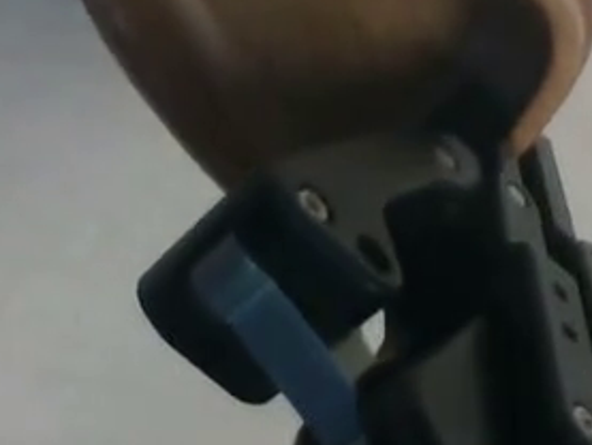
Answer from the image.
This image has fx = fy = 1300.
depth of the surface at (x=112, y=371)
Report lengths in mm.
around 406 millimetres
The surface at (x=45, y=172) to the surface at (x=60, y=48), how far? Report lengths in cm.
around 4.0 centimetres
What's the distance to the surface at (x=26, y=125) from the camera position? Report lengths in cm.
around 32.3 centimetres
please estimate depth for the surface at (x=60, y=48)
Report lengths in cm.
around 30.9 centimetres
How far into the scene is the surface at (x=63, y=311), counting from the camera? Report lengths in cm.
around 37.8 centimetres
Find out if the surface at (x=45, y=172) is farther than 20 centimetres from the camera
yes
